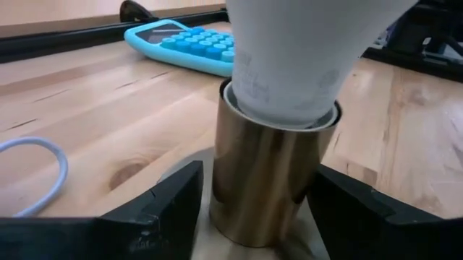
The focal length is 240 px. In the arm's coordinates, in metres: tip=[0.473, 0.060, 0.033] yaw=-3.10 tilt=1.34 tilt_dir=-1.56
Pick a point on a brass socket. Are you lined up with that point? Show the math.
Brass socket: at (271, 181)
Going straight down, the gripper lands at: (243, 216)
Error right in the image ≈ 0.001 m
Error up in the image ≈ -0.022 m (as if seen from straight overhead; perspective puts the point's pixel above the landing spot)
Image right, in the arm's axes = (cos(yaw), sin(yaw)) = (cos(-3.10), sin(-3.10)) = (-0.999, -0.042)
Image up, in the arm's axes = (-sin(yaw), cos(yaw)) = (0.042, -0.999)
Move = error right * image right + error up * image up = 0.001 * (-0.999, -0.042) + (-0.022) * (0.042, -0.999) = (-0.002, 0.022) m
Target = tip + move = (0.473, 0.060) + (-0.002, 0.022) = (0.471, 0.082) m
Length of the move = sqrt((-0.002)^2 + 0.022^2) = 0.022 m
Lined up (within 0.02 m)? 0.022 >= 0.02, so no
